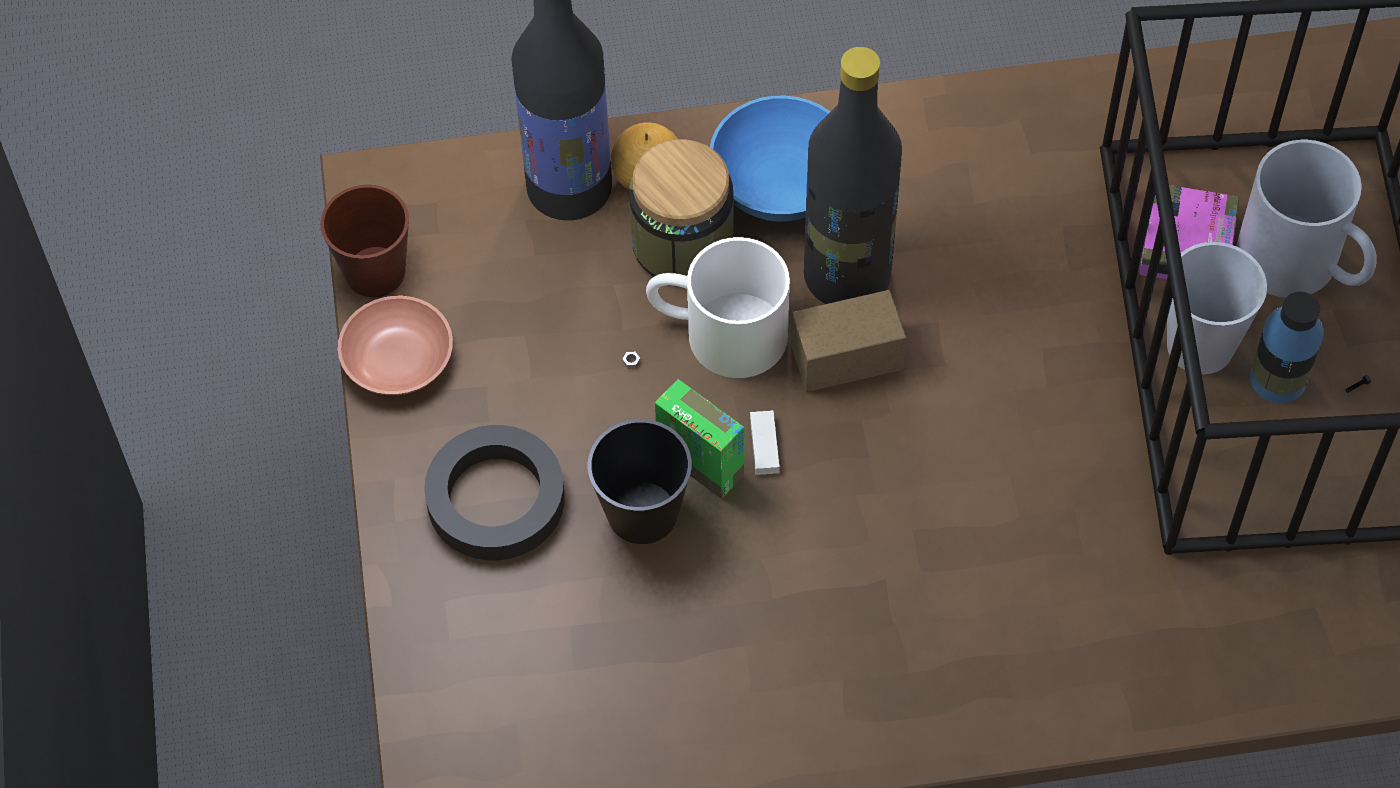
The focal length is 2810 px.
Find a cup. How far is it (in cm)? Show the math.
Pixel: (640, 478)
Endpoints: (618, 535), (652, 420)
Apparent span = √((652 - 618)² + (535 - 420)²) = 120 px
Physical span ≈ 9.7 cm
Depth = focal length · physical span / apparent span = 2810 · 9.7 / 120 = 227.1 cm
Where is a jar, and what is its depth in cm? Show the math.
Pixel: (679, 205)
Endpoints: (679, 139), (683, 274)
Apparent span = √((683 - 679)² + (274 - 139)²) = 135 px
Physical span ≈ 11.5 cm
Depth = focal length · physical span / apparent span = 2810 · 11.5 / 135 = 239.4 cm
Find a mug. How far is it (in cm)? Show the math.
Pixel: (1309, 197)
Endpoints: (1241, 227), (1356, 207)
Apparent span = √((1356 - 1241)² + (227 - 207)²) = 117 px
Physical span ≈ 10.0 cm
Depth = focal length · physical span / apparent span = 2810 · 10.0 / 117 = 240.2 cm
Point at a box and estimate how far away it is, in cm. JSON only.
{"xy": [705, 437], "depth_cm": 225.6}
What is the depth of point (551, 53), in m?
2.279
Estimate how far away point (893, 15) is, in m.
3.332
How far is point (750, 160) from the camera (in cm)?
248.5
